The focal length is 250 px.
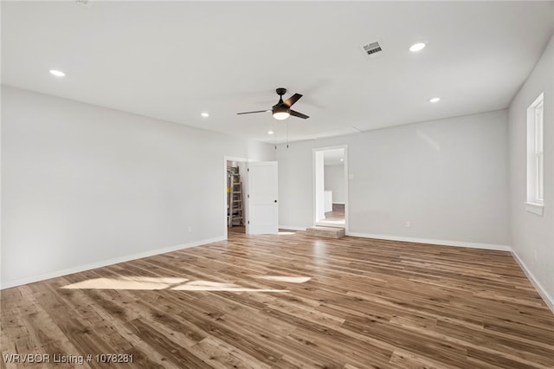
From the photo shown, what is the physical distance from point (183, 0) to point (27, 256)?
4.12 metres

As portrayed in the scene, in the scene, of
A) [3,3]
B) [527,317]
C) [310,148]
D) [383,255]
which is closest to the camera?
[3,3]

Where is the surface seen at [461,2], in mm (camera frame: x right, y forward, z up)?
(1487, 1987, 1466)

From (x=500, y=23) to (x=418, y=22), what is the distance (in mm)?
787

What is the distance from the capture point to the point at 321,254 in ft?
16.0

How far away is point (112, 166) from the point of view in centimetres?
448

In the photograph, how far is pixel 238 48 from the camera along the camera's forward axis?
103 inches

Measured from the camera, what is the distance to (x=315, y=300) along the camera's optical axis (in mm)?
2875

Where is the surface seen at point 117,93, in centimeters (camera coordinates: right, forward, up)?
(-244, 377, 139)

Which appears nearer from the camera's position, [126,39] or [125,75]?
[126,39]

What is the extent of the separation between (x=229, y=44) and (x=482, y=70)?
10.6 ft

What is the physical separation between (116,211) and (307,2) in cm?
451

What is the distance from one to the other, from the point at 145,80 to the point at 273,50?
188 centimetres

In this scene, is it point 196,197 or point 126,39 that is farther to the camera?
point 196,197

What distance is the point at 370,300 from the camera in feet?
9.34

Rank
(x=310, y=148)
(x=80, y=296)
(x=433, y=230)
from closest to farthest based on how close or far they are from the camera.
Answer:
(x=80, y=296)
(x=433, y=230)
(x=310, y=148)

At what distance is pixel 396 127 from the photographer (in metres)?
6.07

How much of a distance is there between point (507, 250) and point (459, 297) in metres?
3.10

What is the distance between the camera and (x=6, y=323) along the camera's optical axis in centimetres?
247

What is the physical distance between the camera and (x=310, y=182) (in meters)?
7.59

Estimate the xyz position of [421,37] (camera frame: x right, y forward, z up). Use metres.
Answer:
(1.43, 2.45, 1.45)

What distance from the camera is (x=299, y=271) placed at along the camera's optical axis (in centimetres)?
389
